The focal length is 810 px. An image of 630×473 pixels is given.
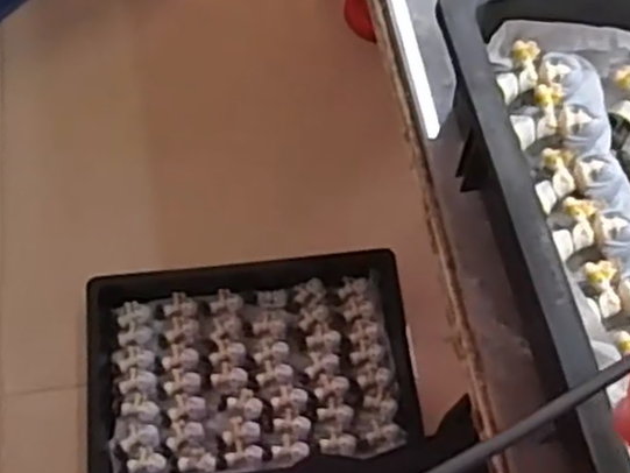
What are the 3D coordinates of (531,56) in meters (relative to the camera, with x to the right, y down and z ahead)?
(0.122, -0.101, 0.456)

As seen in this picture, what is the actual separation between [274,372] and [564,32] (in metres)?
0.81

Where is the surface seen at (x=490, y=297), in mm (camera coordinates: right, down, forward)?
(99, 34, 457)

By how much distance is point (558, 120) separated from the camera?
43.9 cm

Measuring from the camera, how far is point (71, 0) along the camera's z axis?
61.30 inches

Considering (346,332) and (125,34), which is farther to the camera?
(125,34)

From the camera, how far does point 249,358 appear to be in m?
1.19

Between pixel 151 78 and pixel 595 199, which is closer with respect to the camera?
pixel 595 199

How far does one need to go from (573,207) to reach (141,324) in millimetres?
883

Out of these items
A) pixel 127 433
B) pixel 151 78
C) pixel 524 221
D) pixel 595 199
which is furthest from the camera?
pixel 151 78

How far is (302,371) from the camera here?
1.17 m

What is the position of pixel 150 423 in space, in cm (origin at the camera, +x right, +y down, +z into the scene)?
(-23.4, 26.7, 115.7)

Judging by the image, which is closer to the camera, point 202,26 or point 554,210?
point 554,210

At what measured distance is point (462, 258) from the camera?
47.2 centimetres

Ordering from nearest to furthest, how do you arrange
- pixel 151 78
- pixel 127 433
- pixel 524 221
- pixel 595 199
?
1. pixel 524 221
2. pixel 595 199
3. pixel 127 433
4. pixel 151 78

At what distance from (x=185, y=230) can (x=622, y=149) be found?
97.4 cm

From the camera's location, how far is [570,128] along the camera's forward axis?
1.434ft

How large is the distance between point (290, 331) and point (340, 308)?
81mm

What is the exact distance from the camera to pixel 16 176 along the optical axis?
4.719 ft

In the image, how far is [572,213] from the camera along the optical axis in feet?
1.41

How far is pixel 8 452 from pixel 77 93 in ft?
2.10

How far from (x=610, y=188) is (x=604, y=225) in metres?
0.02

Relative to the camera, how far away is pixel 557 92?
0.45 meters
